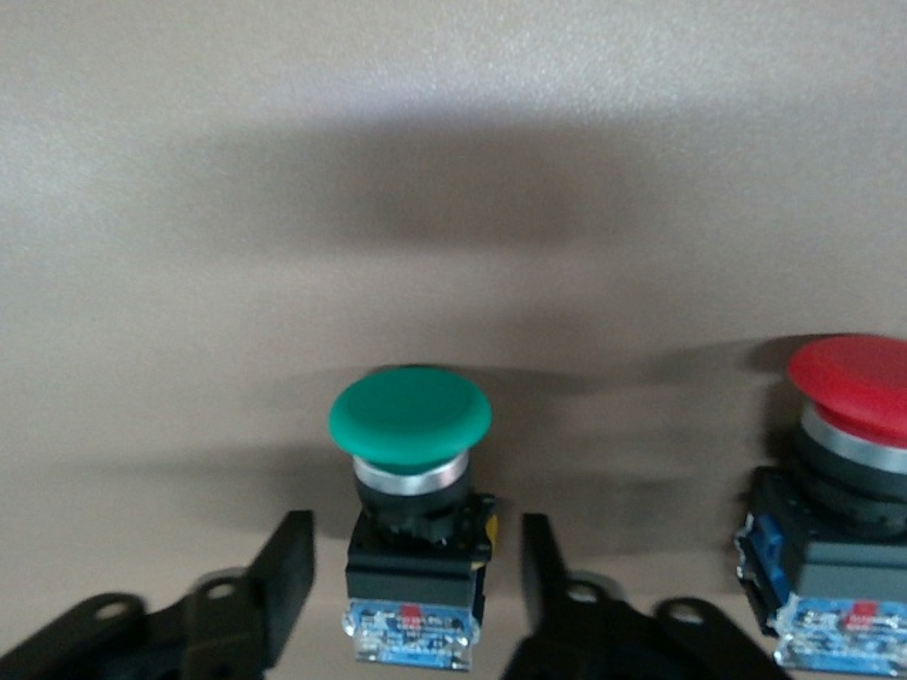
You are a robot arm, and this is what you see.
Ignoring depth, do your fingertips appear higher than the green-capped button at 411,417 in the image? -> no
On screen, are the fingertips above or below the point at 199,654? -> above
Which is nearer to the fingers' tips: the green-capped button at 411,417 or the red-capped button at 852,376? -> the green-capped button
